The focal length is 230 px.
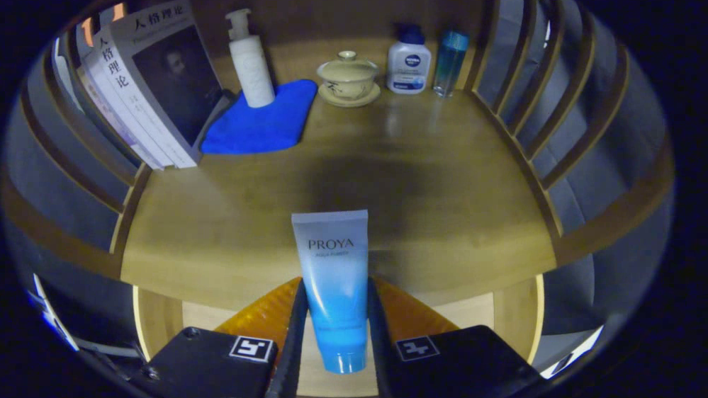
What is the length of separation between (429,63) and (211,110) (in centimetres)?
33.0

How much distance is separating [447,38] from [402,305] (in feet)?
1.141

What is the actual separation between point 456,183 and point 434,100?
17.9cm

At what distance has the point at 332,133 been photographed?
268mm

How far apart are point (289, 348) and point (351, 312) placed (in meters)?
0.052

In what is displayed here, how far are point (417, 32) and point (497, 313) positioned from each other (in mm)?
447

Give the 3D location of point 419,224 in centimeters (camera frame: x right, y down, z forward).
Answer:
(6.1, 2.7, 20.3)

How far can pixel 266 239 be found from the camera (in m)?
0.195

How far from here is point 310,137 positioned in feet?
0.869

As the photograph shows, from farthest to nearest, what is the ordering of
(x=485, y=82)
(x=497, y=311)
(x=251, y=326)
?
(x=485, y=82)
(x=497, y=311)
(x=251, y=326)

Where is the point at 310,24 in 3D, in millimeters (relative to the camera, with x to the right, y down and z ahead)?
(-52, -264, 208)

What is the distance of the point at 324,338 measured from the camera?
4.35 inches

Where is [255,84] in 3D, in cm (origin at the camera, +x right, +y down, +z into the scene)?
(-13.4, -18.0, 25.4)

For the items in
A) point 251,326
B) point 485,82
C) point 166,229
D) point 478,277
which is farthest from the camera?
point 485,82

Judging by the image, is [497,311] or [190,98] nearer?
[190,98]

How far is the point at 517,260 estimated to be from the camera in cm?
17.7

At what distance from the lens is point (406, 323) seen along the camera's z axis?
0.085 meters

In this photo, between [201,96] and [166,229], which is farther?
[201,96]

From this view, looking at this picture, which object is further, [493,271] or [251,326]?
[493,271]

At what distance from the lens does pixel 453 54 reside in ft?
0.774

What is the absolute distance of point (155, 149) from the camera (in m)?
0.199

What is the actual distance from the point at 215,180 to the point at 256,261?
12.4 cm

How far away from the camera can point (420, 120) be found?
0.929 feet
